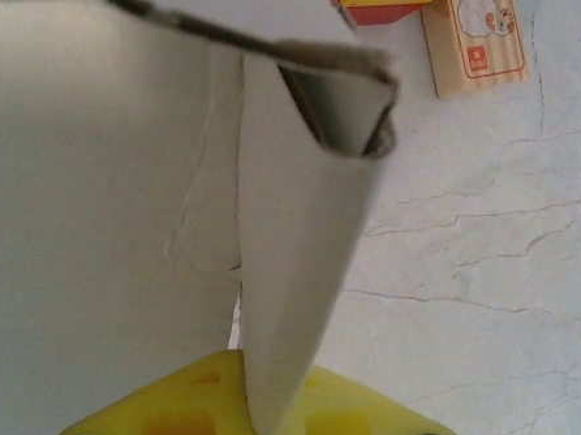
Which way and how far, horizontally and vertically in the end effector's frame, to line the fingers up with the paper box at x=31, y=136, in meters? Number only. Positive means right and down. [-0.048, -0.034]
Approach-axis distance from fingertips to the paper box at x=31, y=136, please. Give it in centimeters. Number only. 3.6
